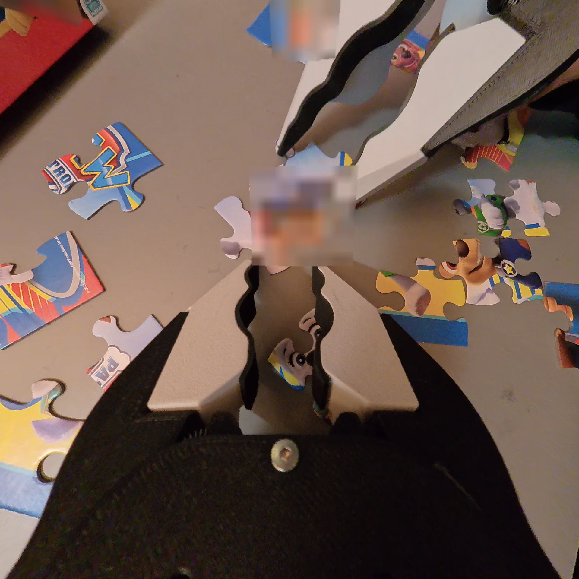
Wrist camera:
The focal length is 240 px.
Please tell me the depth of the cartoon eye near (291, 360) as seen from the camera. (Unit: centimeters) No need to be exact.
That's 14 centimeters.
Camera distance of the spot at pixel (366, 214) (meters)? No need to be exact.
Depth: 0.17 meters.
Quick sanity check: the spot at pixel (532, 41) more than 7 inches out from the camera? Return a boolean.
False
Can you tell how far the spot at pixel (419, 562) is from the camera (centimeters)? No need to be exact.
Maybe 4 centimeters.
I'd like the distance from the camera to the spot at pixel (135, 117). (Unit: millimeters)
Close to 166 millimeters.
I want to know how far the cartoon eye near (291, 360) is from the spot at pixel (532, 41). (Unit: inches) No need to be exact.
Roughly 6 inches in a straight line.
